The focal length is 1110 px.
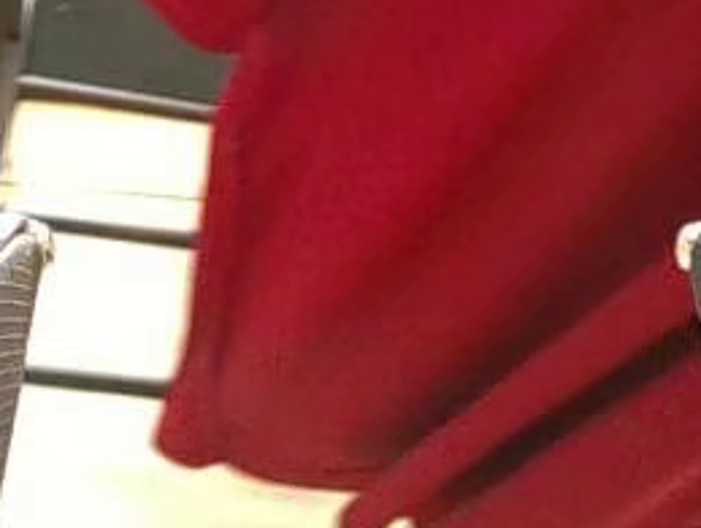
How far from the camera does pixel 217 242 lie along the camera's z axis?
59.2 centimetres

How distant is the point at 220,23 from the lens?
1.511ft

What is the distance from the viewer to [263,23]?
0.468m

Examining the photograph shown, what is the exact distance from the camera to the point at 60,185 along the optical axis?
0.893 meters

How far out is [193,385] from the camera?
2.465 ft
